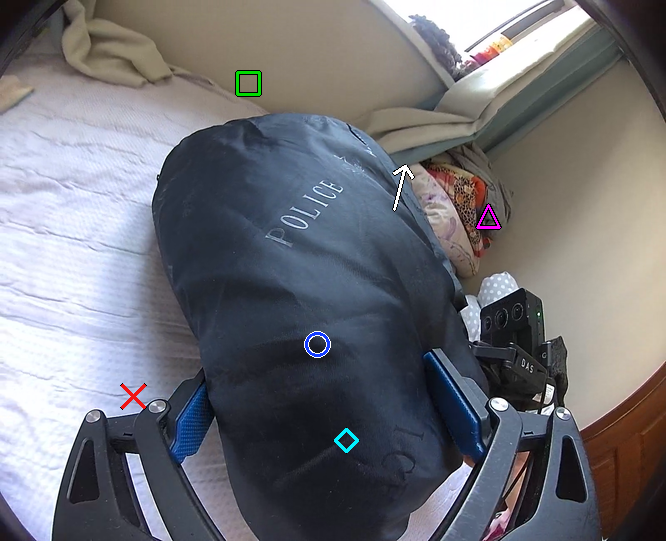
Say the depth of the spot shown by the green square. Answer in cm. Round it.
56
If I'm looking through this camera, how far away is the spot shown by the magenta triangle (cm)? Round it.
68
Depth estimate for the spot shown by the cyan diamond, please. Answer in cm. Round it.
7
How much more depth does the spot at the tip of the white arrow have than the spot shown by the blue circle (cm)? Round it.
60
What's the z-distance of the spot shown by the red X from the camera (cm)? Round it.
15
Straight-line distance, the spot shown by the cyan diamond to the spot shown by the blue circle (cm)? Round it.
3
